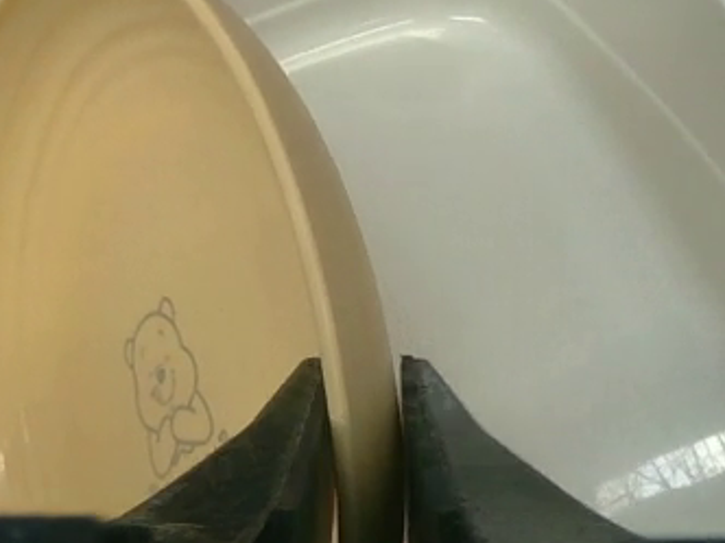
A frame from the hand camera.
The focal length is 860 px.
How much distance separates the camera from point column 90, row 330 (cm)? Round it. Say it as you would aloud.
twenty-two centimetres
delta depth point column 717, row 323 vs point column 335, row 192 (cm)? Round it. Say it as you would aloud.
ten centimetres
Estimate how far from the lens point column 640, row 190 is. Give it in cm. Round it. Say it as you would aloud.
twenty-four centimetres
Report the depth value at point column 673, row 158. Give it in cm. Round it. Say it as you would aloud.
twenty-three centimetres
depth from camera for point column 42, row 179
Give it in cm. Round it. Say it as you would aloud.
twenty-four centimetres
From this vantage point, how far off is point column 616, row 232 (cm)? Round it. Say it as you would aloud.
twenty-five centimetres
